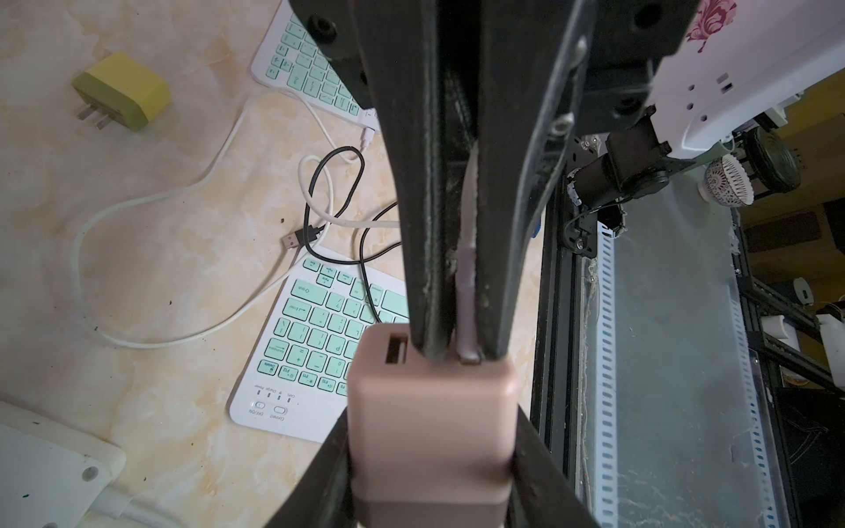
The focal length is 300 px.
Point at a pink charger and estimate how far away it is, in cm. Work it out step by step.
Position in the image: (431, 411)
Endpoints: (347, 425), (516, 425)
Span in the image = 516 - 347 = 169 px
Physical span ≈ 3.9 cm
Depth = focal length · physical span / span in the image = 300 · 3.9 / 169 = 6.9 cm
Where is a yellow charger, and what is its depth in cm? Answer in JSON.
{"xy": [120, 90], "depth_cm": 23.7}
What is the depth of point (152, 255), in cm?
23.9
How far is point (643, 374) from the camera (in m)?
0.44
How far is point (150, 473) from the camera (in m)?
0.21
